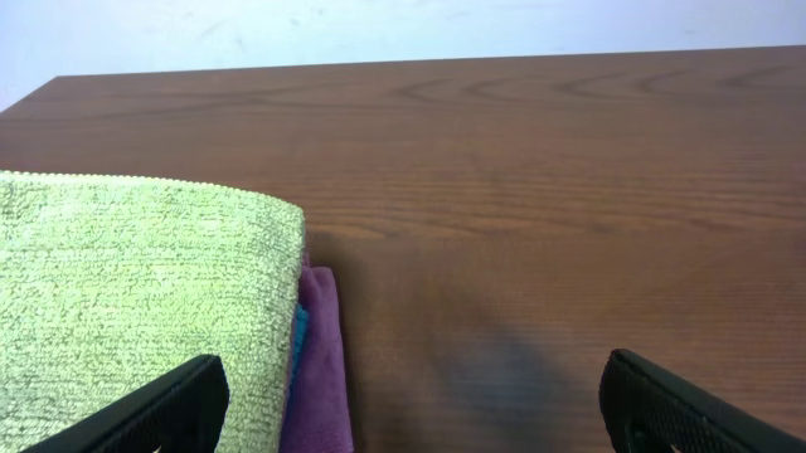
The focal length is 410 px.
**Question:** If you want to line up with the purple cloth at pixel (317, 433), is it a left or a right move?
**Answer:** The answer is left.

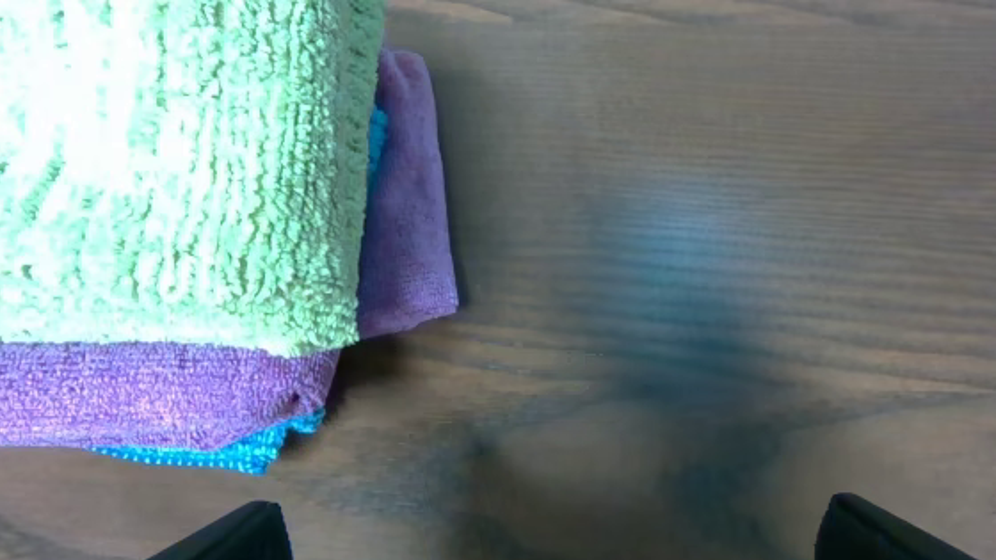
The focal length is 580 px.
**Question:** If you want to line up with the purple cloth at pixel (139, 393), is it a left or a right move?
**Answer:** The answer is left.

